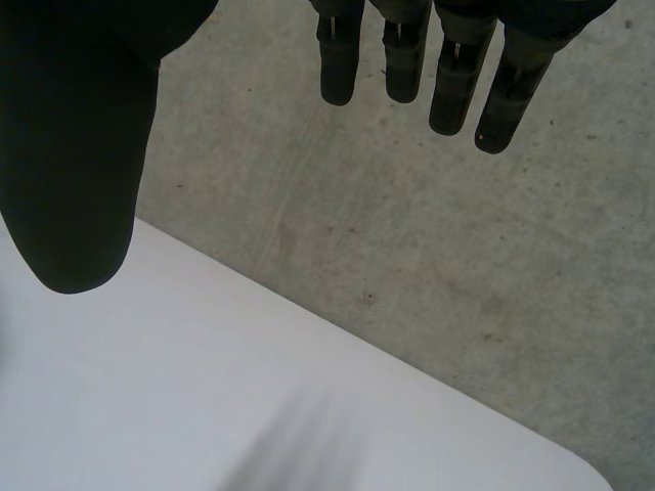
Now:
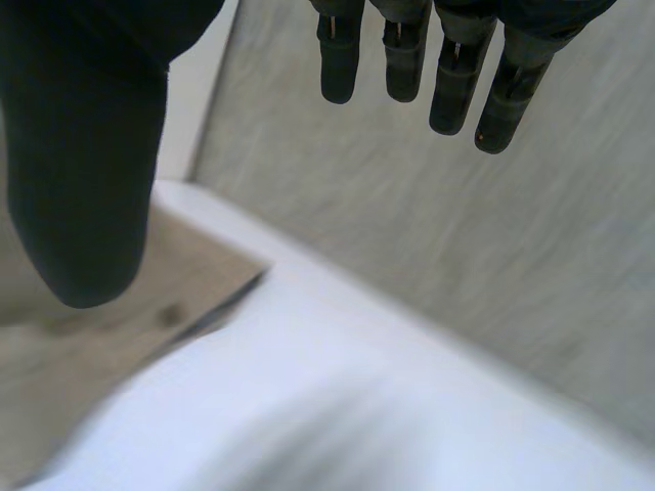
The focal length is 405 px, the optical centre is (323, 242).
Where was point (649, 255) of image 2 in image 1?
[416, 225]
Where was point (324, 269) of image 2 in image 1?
[179, 246]
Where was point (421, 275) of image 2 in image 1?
[261, 247]
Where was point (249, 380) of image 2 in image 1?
[101, 347]
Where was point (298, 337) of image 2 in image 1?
[148, 308]
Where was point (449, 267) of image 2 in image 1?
[283, 239]
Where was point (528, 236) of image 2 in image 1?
[339, 213]
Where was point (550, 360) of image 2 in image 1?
[357, 307]
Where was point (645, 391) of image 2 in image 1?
[415, 321]
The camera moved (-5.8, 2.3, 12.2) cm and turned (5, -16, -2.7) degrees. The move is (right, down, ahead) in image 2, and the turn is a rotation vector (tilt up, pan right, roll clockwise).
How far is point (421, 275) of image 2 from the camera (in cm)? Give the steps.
In image 1: (261, 247)
Lens distortion: small
Corrected for the turn = (261, 247) rotated by (-5, 16, 2.7) degrees = (374, 282)
Shift in x = 374 - 421 = -47 px
Pixels from centre = 374 - 323 = 51 px
Depth = (focal length * move right - pixels from centre * move ahead) / shift = (405 * (-5.8) - 51 * 12.2) / (-47) = (-2349 - 622.2) / (-47) = -2971.2 / (-47) = 63.2 cm
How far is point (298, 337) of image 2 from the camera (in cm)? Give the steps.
In image 1: (148, 308)
Lens distortion: small
Corrected for the turn = (148, 308) rotated by (-5, 16, 2.7) degrees = (265, 333)
Shift in x = 265 - 298 = -33 px
Pixels from centre = 265 - 323 = -58 px
Depth = (focal length * move right - pixels from centre * move ahead) / shift = (405 * (-5.8) - (-58) * 12.2) / (-33) = (-2349 - (-707.6)) / (-33) = -1641.4 / (-33) = 49.7 cm
